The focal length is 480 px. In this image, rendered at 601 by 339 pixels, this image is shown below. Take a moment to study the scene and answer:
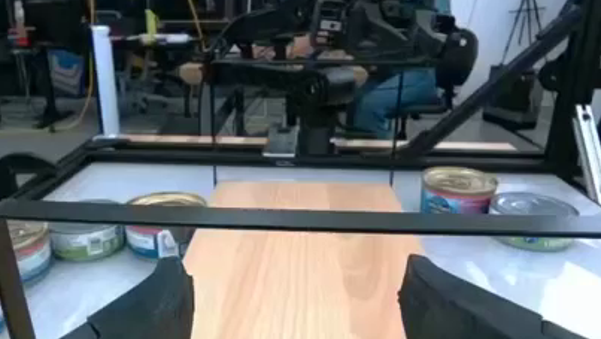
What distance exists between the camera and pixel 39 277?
402 millimetres

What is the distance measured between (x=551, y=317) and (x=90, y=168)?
0.596 meters

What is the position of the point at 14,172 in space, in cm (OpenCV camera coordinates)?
(-38.6, 0.3, 61.2)

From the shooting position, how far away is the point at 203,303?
30.0 centimetres

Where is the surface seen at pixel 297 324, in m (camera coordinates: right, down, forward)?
(-0.002, 0.094, 0.288)

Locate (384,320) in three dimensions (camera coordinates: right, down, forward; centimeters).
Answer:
(5.1, 9.3, 29.9)

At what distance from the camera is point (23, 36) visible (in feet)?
11.164

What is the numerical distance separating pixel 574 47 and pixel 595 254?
0.361 metres

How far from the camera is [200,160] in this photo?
72.0 centimetres

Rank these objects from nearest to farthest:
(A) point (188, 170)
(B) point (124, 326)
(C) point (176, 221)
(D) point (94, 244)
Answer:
1. (B) point (124, 326)
2. (C) point (176, 221)
3. (D) point (94, 244)
4. (A) point (188, 170)

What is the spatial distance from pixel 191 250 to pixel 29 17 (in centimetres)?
373.6

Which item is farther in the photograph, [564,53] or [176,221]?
[564,53]

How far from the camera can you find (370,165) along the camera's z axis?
72.5cm

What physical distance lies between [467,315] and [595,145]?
72.6 centimetres

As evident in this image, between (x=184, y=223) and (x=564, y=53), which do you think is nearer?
(x=184, y=223)

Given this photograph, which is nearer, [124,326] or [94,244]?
[124,326]

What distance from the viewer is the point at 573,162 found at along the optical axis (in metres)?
0.765

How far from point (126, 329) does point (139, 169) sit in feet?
2.144

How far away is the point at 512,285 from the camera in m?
0.433

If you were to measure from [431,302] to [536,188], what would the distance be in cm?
67.2

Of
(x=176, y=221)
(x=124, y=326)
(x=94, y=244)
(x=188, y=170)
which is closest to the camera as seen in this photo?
(x=124, y=326)

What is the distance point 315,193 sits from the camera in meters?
0.483

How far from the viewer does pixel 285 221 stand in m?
0.191
